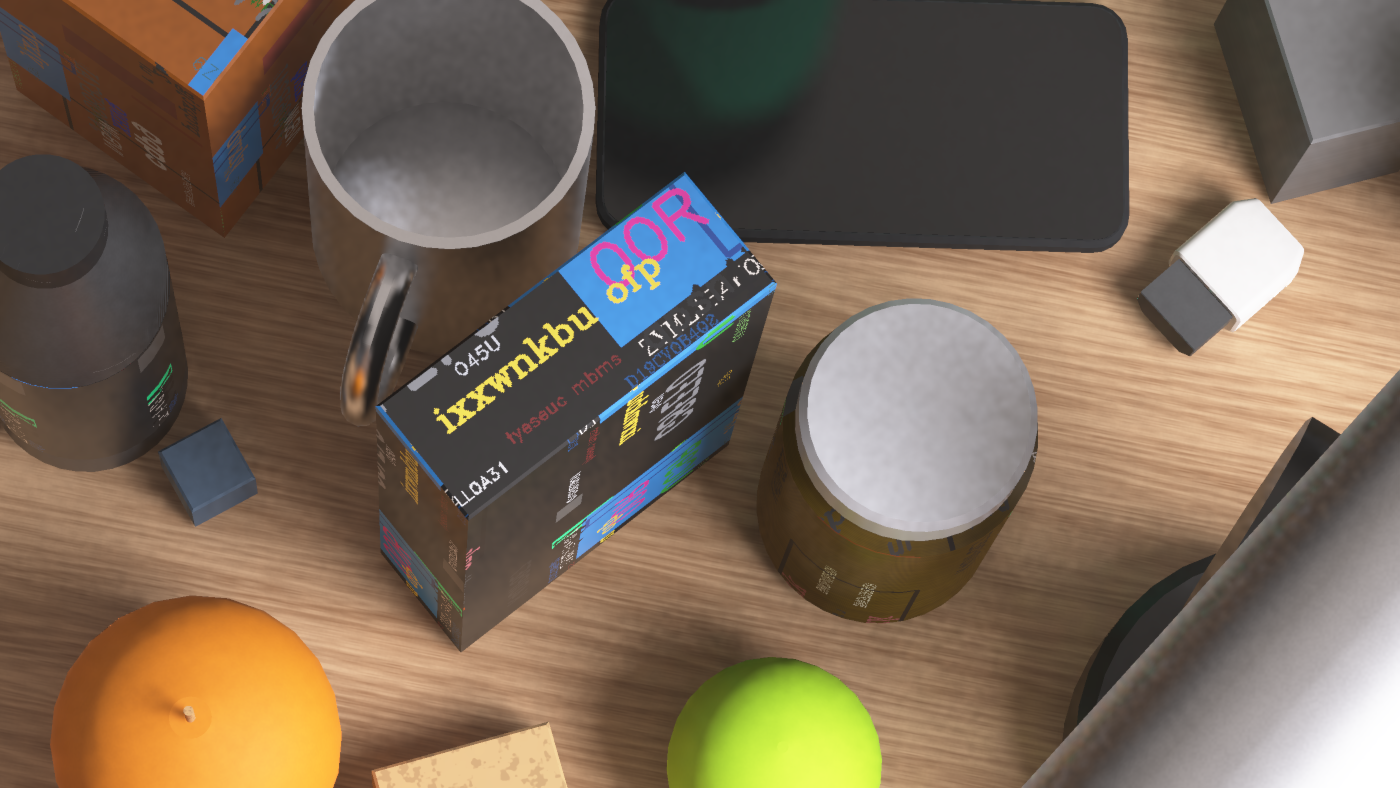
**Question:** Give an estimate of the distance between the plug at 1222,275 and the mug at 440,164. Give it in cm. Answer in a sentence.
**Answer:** I'd say 21.9 centimetres.

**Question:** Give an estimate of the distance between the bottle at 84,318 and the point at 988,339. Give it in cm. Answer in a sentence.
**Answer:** I'd say 22.5 centimetres.

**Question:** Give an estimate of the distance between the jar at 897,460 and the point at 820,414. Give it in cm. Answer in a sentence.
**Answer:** I'd say 2.2 centimetres.

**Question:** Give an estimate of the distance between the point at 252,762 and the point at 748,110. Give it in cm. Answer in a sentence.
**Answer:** I'd say 24.1 centimetres.

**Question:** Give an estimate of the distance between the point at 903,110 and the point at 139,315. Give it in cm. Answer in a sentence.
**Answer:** I'd say 24.7 centimetres.

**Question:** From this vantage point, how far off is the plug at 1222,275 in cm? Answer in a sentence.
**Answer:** It's 122.3 centimetres away.

